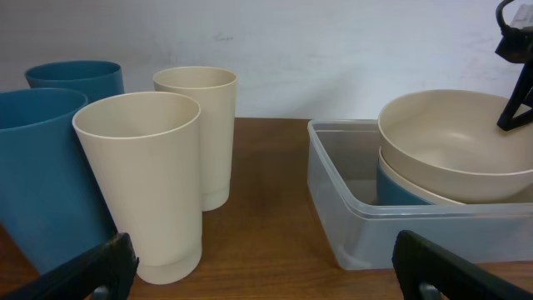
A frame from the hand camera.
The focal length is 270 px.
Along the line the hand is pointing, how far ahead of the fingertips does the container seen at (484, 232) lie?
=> The fingertips would come level with the container seen at (484, 232) after a forward move of 128 millimetres.
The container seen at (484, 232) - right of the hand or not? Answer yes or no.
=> Yes.
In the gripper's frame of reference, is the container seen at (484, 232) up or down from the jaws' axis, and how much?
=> In the gripper's own frame, the vertical correction needed to align with the container seen at (484, 232) is 113 millimetres down.
